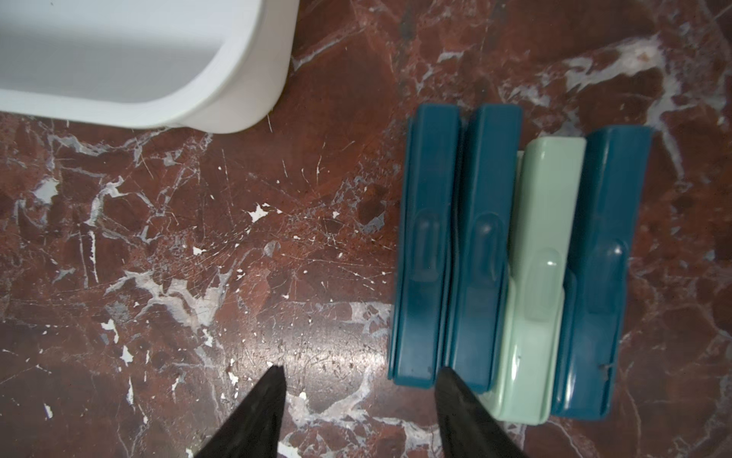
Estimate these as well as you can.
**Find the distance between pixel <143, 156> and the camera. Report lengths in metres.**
0.174 m or so.

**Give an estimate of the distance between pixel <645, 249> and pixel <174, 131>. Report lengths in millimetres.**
I'd say 301 mm.

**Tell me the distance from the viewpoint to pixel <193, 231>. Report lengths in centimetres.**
Somewhere near 17.6 cm.

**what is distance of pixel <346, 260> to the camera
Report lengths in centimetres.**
Roughly 16.8 cm.

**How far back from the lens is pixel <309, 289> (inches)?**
6.8 in or so.

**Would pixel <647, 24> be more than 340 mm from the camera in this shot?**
no

